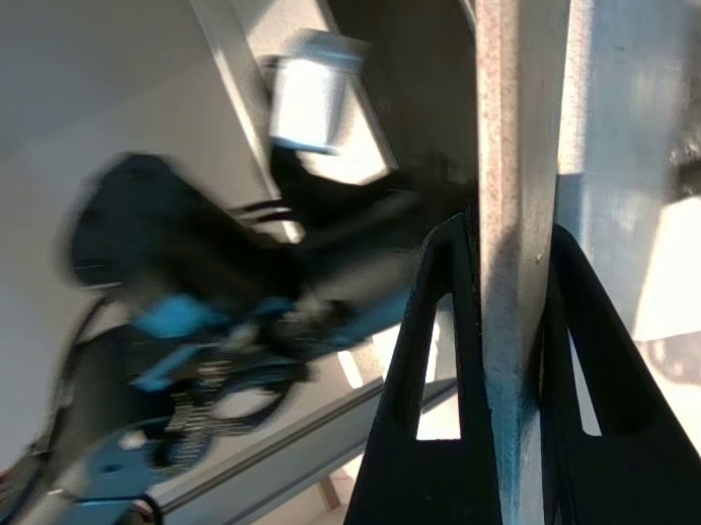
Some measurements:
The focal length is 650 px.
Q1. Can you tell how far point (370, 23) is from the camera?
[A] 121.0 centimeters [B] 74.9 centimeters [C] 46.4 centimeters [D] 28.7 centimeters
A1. B

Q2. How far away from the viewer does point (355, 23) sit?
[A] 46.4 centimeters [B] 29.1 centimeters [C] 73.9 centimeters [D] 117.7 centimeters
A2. C

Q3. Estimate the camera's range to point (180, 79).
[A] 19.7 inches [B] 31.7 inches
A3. B

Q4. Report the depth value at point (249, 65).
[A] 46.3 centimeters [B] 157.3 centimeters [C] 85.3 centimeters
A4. C

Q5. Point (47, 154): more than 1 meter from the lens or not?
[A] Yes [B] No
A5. B

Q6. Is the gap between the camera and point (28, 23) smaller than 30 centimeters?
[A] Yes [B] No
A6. B

